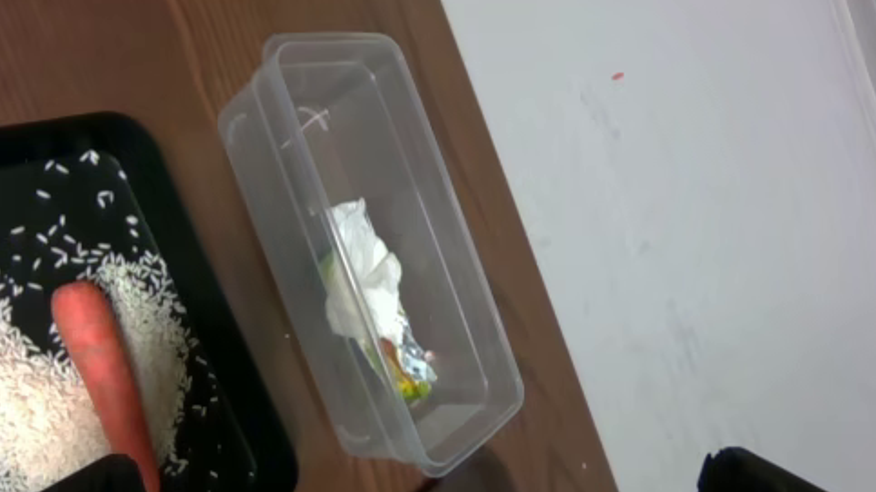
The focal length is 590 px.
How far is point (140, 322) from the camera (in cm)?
38.0
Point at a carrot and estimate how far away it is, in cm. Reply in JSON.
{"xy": [80, 307], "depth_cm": 33.5}
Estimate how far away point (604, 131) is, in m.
0.622
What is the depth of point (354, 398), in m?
0.429
